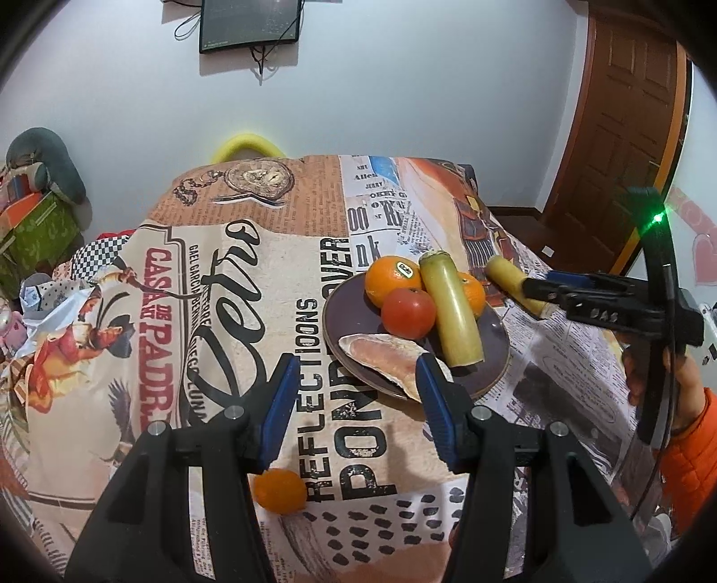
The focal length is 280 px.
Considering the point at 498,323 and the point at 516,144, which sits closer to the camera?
the point at 498,323

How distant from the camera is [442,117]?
119.7cm

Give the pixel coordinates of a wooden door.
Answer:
[628, 135]

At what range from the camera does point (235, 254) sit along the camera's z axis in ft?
1.001

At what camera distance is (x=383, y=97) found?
3.468 ft

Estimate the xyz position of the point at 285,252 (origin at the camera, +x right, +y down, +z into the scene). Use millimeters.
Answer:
(-99, -49, 356)

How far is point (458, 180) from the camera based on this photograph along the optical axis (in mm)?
533

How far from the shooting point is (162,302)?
252 millimetres

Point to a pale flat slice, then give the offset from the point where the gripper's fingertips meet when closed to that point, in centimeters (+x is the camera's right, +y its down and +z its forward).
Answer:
(386,359), offset (2.2, 2.3, 9.0)

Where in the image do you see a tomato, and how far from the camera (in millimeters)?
(409, 312), 230 millimeters

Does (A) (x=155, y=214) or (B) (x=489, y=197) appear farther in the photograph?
(B) (x=489, y=197)

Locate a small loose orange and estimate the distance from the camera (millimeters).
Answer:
(279,491), 135 millimeters

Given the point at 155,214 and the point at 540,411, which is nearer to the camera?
the point at 540,411

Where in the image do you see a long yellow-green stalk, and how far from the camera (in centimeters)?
(451, 314), 23.5 centimeters

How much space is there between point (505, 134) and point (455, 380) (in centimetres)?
174.8

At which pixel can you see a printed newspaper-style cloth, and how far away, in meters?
[224, 292], 0.268 meters

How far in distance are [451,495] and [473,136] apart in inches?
65.74

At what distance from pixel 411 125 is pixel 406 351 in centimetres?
132.2

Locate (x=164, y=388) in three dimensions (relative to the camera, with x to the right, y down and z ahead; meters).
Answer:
(-0.179, 0.091, 0.195)

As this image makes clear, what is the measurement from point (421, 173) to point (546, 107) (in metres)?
1.713

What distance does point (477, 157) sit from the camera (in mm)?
1433

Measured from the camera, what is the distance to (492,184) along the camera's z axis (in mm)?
1620

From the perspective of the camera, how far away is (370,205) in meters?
0.445
